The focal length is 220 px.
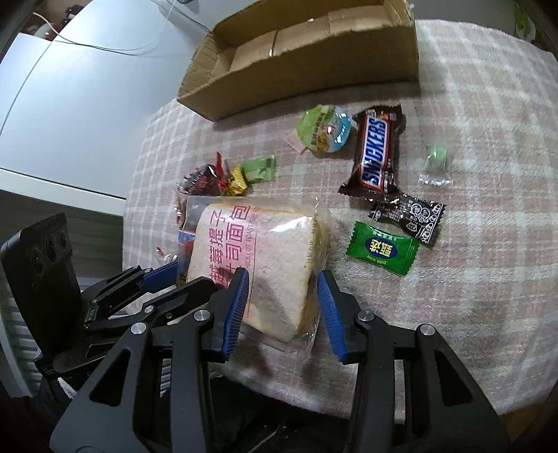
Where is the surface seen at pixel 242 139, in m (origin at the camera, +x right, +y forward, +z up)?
(-0.041, 0.223, 0.089)

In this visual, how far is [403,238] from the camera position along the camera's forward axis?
12.4cm

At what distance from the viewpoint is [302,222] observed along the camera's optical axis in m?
0.114

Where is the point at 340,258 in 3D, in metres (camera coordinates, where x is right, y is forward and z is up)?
(0.044, 0.151, -0.028)

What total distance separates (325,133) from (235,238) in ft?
0.334

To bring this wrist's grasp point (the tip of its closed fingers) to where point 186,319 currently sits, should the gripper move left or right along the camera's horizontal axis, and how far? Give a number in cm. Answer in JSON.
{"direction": "left", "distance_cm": 3.8}

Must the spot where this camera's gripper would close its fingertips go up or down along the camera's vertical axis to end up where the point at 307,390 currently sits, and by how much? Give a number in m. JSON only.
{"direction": "down", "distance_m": 0.110}

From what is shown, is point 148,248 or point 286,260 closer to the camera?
point 286,260

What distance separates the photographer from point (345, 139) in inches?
5.71

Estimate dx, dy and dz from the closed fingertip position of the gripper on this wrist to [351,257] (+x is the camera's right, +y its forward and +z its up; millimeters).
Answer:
(50, 17, 10)

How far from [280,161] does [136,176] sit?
1.200ft

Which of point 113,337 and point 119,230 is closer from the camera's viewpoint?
point 113,337

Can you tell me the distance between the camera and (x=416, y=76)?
0.127 m

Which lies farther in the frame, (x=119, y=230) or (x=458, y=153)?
(x=119, y=230)

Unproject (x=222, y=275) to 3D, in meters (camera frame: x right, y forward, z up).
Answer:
(-0.038, 0.136, -0.037)

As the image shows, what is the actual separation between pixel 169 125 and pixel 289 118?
26.8 cm

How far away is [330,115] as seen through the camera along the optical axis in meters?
0.150

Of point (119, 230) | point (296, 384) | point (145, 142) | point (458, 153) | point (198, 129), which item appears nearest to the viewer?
point (458, 153)

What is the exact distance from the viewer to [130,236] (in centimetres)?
34.9

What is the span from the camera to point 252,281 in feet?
0.405

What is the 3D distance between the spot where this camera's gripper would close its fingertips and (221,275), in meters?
0.041

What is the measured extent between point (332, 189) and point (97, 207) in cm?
46.8

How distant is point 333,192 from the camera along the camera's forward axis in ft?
0.534

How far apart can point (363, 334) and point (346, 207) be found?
0.339 ft

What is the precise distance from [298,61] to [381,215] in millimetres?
136

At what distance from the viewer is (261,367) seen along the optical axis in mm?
167

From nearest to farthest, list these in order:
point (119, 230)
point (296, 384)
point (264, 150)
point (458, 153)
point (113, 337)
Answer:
point (113, 337), point (458, 153), point (296, 384), point (264, 150), point (119, 230)
